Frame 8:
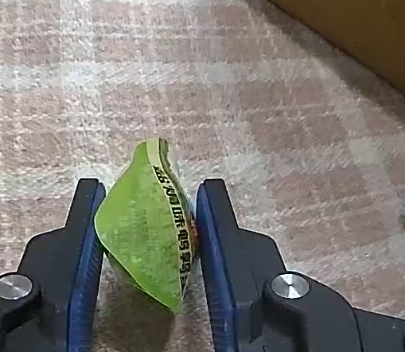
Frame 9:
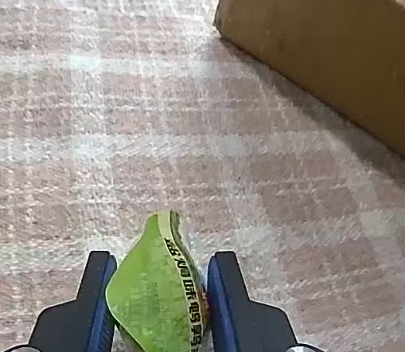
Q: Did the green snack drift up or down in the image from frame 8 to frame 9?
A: down
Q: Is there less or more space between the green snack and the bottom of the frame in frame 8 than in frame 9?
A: more
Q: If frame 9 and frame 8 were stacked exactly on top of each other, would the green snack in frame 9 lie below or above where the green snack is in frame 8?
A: below
